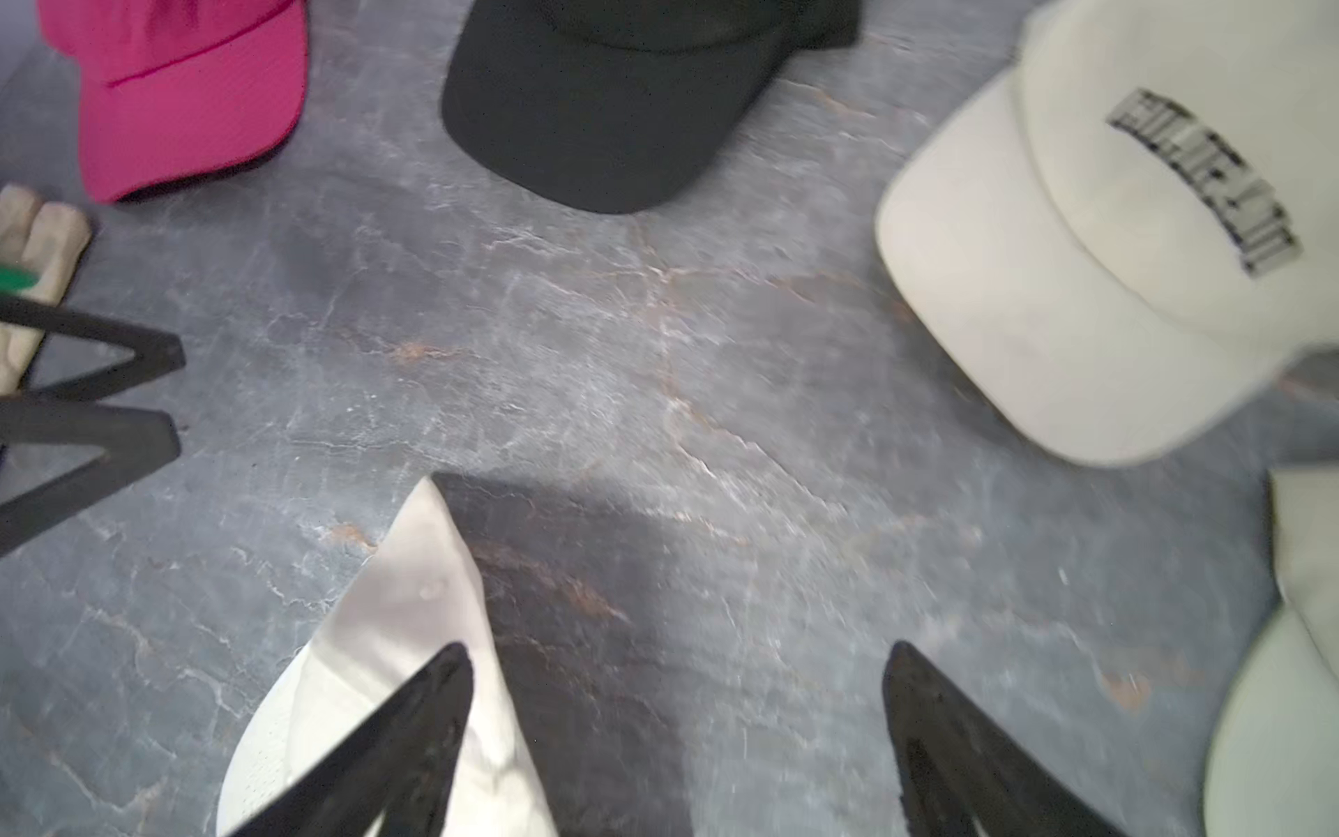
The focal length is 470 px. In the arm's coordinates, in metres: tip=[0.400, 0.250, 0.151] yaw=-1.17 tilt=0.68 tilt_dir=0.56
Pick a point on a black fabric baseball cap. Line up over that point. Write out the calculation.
Black fabric baseball cap: at (597, 97)
Spot straight below the gripper: (710, 581)
Error right in the picture ≈ -0.056 m
Error up in the picture ≈ 0.230 m
Picture right, in the arm's axes = (cos(yaw), sin(yaw)) = (cos(-1.17), sin(-1.17)) = (0.390, -0.921)
Picture up, in the arm's axes = (-sin(yaw), cos(yaw)) = (0.921, 0.390)
Move = error right · picture right + error up · picture up = -0.056 · (0.390, -0.921) + 0.230 · (0.921, 0.390) = (0.190, 0.141) m
Goal = tip + move = (0.400, 0.250) + (0.190, 0.141) = (0.590, 0.391) m
Length of the move = √(0.190² + 0.141²) = 0.237 m
Already lined up (within 0.02 m)? 0.237 ≥ 0.02, so no
